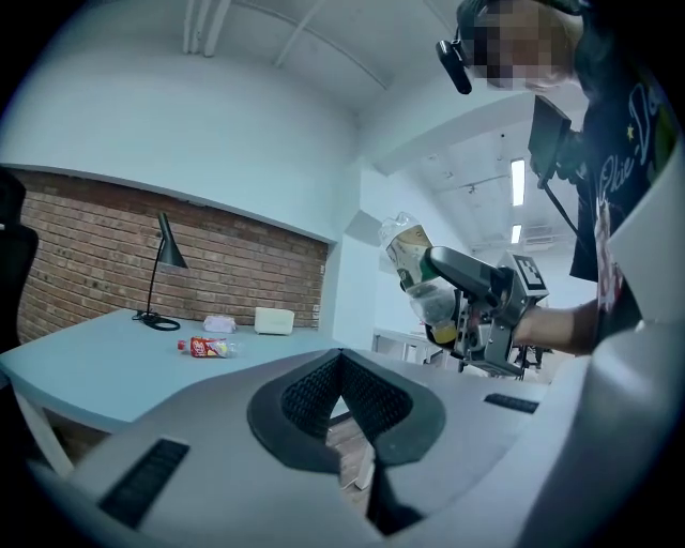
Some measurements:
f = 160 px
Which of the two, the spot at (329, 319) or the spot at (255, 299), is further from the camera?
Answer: The spot at (329, 319).
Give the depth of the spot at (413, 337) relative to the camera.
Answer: Approximately 44.3 inches.
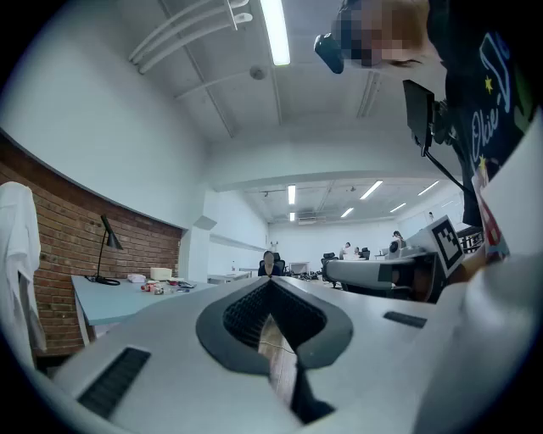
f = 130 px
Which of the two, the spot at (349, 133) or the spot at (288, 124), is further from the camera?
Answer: The spot at (288, 124).
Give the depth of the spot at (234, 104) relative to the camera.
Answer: Approximately 64.9 inches.
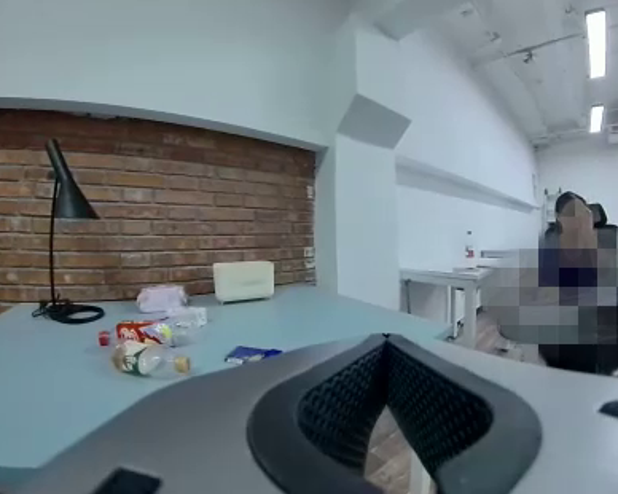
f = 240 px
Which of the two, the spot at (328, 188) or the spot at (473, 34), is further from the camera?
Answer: The spot at (473, 34).
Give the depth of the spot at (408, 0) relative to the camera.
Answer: Approximately 28.9 inches.
